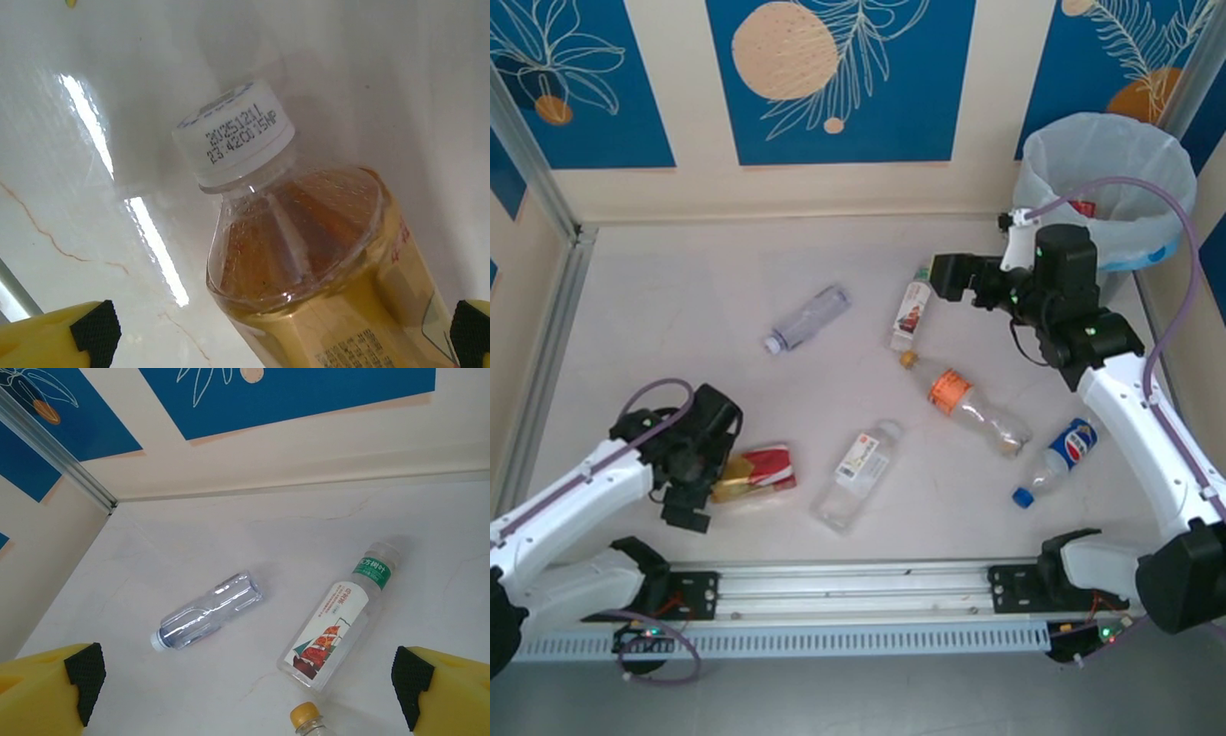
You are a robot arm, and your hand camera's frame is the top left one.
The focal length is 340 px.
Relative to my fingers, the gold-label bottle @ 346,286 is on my right.
